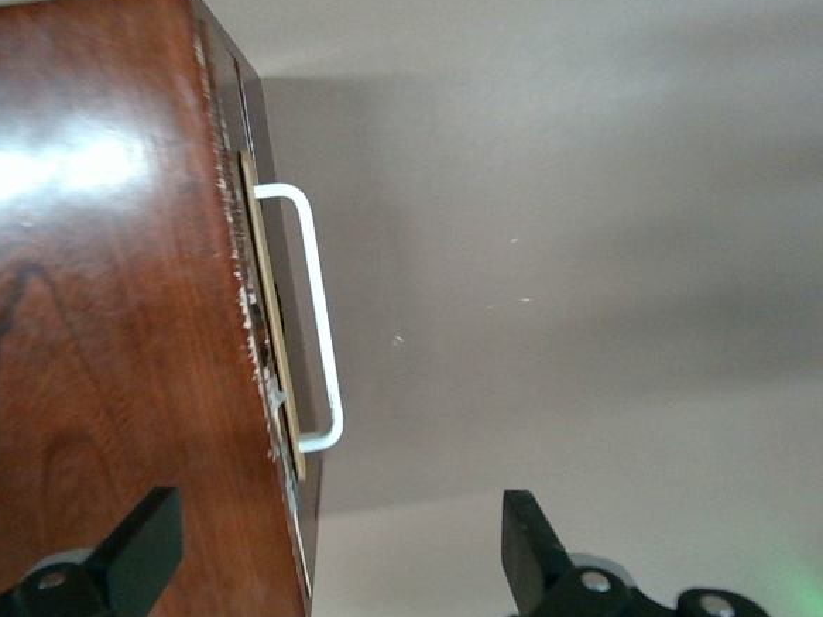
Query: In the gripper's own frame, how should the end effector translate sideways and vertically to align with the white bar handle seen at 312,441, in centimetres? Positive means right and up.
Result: [-3.2, -4.0]
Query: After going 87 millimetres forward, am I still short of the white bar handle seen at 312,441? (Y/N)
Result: Y
